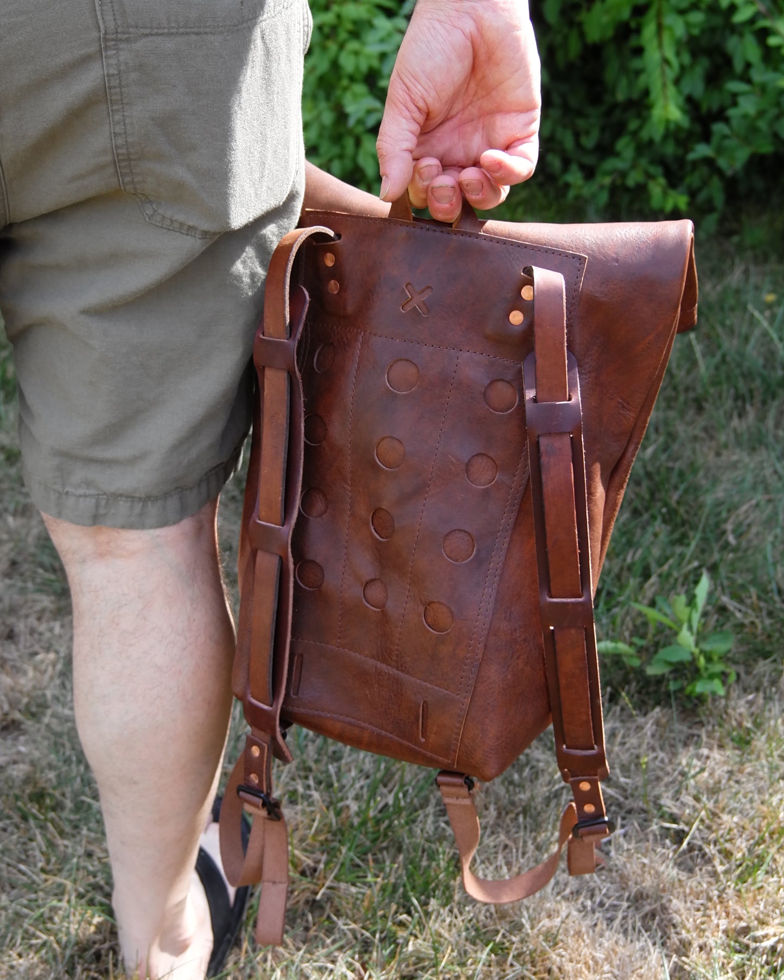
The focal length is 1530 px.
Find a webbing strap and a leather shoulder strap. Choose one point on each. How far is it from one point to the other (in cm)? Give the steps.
Webbing strap: at (518, 882), depth ~ 110.4 cm
Leather shoulder strap: at (269, 598), depth ~ 105.5 cm
Gap in the image plane ~ 27.2 cm
Depth gap = 110.4 - 105.5 = 4.9 cm
Total distance = sqrt(gap in the image plane**2 + depth gap**2) = sqrt(27.2**2 + 4.9**2) = 27.6 cm
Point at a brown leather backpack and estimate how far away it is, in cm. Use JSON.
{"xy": [444, 507], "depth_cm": 102.5}
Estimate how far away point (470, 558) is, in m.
1.023
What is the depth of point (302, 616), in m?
1.083
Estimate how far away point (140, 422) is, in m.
1.023
